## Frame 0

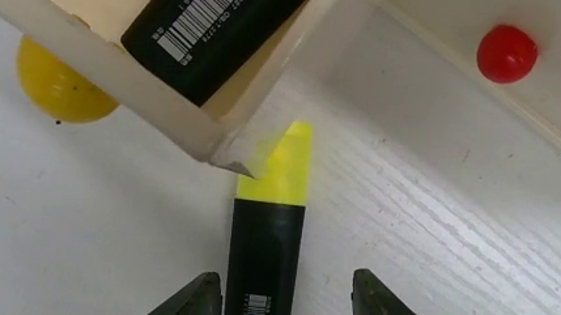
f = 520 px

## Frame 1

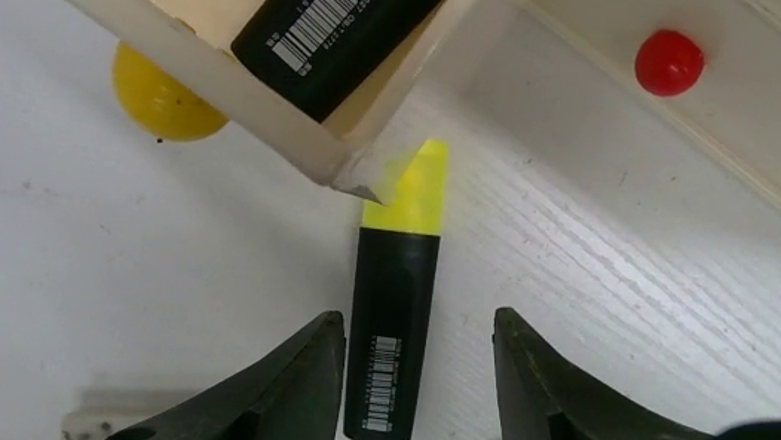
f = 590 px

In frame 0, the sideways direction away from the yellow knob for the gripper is right.
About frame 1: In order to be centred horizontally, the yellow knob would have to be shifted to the right.
